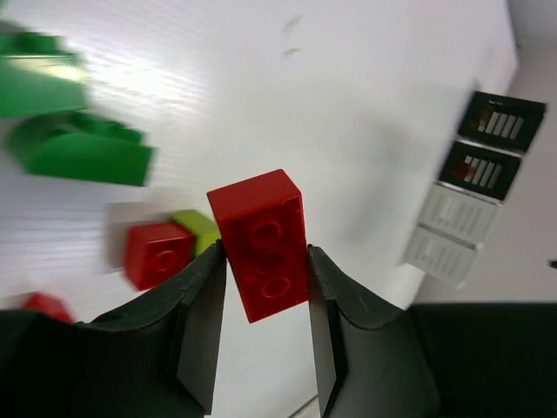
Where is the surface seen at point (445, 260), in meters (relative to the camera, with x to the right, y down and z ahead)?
(0.296, 0.093, 0.614)

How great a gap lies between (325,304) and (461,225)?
592 mm

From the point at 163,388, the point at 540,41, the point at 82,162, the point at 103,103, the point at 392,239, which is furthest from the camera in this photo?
the point at 540,41

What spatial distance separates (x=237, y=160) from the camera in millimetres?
235

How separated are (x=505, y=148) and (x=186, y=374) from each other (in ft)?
2.14

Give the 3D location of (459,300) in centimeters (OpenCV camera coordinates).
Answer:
(47.3, 24.2, 90.4)

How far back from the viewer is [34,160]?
0.12 meters

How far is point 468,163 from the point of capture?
59.2 cm

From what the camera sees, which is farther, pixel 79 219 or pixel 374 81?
pixel 374 81

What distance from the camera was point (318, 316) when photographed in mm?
98

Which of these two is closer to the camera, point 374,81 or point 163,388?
point 163,388

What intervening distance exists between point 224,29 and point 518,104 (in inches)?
21.60

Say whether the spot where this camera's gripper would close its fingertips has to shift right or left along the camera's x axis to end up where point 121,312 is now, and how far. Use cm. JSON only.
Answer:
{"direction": "left", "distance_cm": 3.0}

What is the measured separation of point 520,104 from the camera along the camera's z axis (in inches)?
21.36

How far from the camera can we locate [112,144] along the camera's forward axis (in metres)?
0.14

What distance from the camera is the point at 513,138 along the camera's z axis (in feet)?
1.80

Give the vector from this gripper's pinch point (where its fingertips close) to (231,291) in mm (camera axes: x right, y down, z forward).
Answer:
(-35, 51, 139)

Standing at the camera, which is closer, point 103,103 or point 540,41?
point 103,103

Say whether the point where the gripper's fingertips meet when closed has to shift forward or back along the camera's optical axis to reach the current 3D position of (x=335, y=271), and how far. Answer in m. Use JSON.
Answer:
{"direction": "back", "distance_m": 0.041}

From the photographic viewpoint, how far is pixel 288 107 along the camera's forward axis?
252mm

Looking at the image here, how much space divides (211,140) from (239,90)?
0.120 ft

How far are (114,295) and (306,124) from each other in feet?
0.61

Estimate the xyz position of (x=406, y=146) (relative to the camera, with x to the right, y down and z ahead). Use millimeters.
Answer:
(167, -84, 453)

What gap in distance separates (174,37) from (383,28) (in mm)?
212

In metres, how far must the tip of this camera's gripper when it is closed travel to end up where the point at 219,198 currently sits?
0.04

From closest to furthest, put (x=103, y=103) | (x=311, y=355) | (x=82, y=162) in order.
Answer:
(x=82, y=162), (x=103, y=103), (x=311, y=355)

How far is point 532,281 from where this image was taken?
2.638ft
